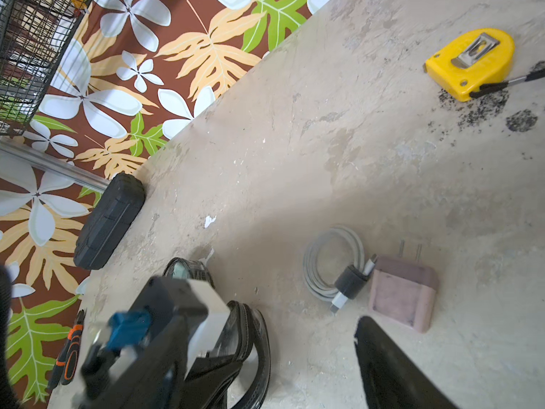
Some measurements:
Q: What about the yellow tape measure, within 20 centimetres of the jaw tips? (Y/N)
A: N
